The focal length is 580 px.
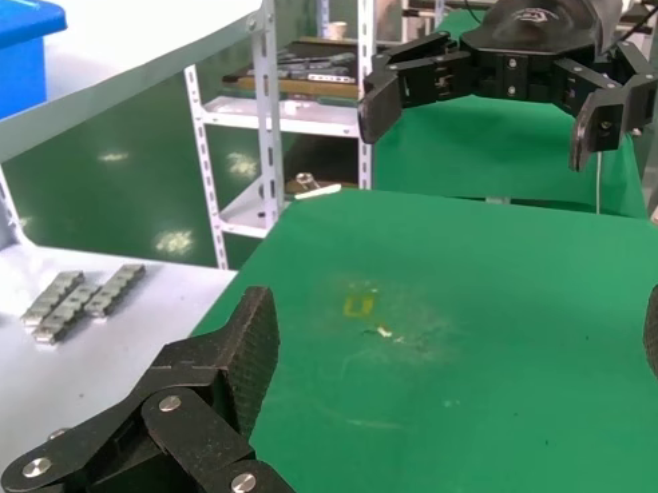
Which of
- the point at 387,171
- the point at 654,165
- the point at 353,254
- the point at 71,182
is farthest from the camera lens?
the point at 71,182

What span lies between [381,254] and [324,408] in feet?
0.904

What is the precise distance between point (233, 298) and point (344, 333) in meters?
0.145

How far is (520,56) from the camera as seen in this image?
0.316m

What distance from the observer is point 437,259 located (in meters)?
0.751

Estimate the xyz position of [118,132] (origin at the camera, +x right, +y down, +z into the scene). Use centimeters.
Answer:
(-114.5, -62.6, 345.4)

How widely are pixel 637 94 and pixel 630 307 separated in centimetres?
45.8

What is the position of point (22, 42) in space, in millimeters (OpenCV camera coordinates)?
(-186, -125, 393)

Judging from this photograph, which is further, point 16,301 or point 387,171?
point 387,171

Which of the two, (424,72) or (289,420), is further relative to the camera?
(289,420)

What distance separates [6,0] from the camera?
438 mm

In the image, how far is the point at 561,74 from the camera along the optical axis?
12.09 inches

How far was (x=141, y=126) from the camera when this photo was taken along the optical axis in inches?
139.09

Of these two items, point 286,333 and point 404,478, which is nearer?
point 404,478

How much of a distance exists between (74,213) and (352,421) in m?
2.428

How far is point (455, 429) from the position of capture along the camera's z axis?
511mm

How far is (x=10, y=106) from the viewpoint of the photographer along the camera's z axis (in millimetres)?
406

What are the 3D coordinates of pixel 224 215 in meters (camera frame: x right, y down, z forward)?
(-0.312, -0.092, 1.859)

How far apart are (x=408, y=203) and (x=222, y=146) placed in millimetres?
2537

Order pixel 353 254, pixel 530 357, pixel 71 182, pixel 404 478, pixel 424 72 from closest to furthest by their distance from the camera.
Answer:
pixel 424 72 → pixel 404 478 → pixel 530 357 → pixel 353 254 → pixel 71 182

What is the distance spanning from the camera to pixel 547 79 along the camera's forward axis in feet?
1.045

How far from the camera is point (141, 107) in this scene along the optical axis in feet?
12.447

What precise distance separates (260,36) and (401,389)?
454mm
